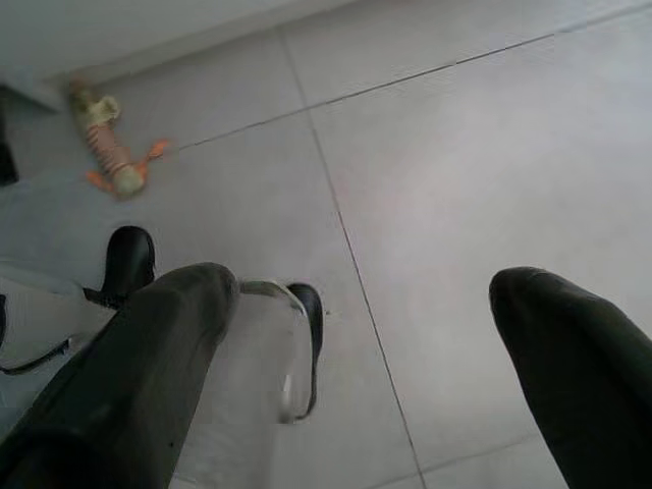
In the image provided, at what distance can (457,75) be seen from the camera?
2.058 ft

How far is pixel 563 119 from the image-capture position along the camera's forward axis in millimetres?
629

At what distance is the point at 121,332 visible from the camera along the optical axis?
0.07 meters

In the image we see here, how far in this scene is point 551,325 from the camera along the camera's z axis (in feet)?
0.25

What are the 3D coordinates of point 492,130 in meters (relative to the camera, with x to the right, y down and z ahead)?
(0.253, -0.165, 0.625)

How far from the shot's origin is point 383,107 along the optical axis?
2.049 ft

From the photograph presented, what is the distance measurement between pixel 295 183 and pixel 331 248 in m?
0.11

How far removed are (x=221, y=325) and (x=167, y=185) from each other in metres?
0.57

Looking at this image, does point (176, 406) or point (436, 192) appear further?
point (436, 192)

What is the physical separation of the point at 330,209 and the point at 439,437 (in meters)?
0.37

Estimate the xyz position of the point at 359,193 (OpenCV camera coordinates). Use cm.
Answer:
(4.9, -7.0, 61.9)

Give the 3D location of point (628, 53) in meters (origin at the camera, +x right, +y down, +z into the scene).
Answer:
(0.466, -0.288, 0.637)

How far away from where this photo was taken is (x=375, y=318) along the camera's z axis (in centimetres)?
61.1

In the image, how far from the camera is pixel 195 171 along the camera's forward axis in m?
0.62

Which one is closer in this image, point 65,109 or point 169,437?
point 169,437

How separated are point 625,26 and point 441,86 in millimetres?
302

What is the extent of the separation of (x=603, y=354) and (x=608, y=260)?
679 millimetres

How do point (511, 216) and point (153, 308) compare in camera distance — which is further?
point (511, 216)

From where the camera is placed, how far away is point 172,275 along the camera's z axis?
0.282 ft

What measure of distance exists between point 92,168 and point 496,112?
61.3 centimetres

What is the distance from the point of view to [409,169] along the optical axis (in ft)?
2.04
